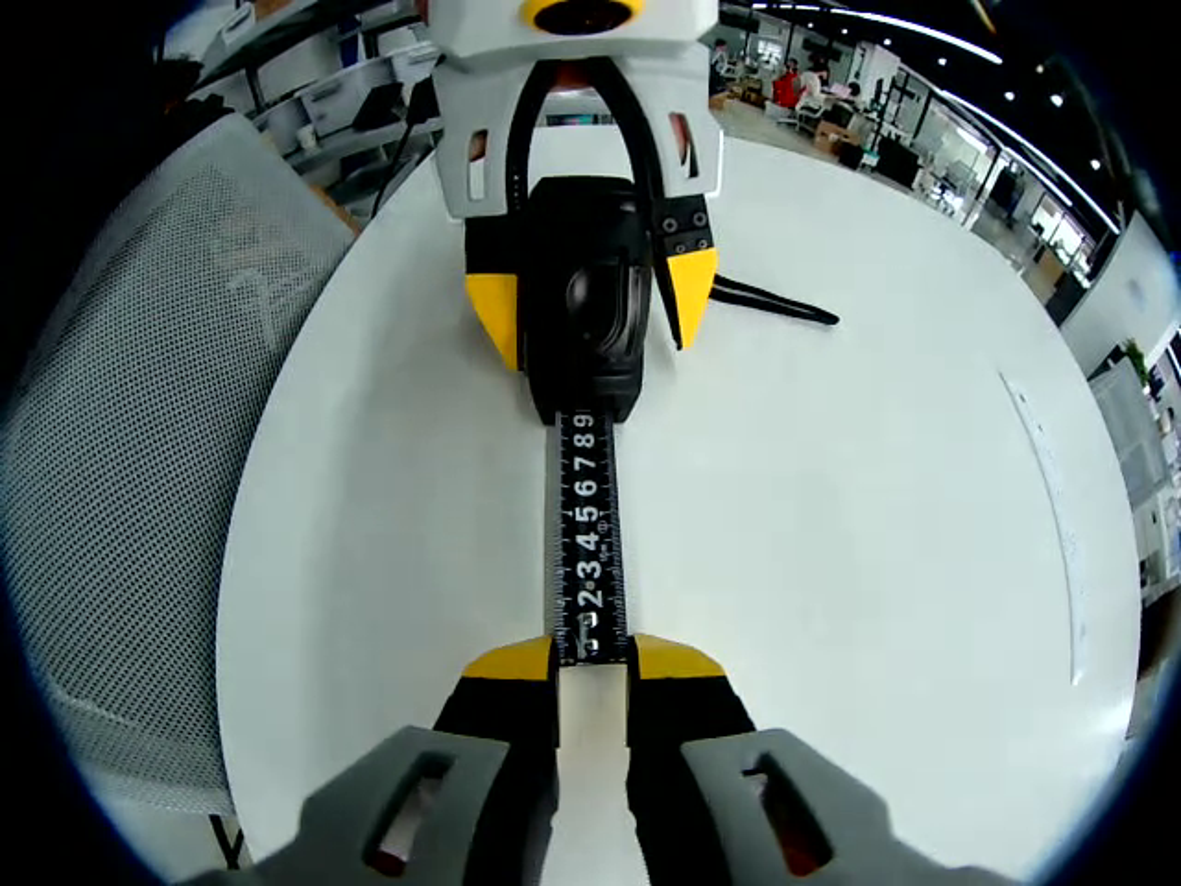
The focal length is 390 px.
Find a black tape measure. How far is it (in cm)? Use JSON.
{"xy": [587, 563], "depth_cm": 12.8}
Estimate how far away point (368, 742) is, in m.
0.100
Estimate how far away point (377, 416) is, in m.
0.167
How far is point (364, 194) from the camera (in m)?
0.971
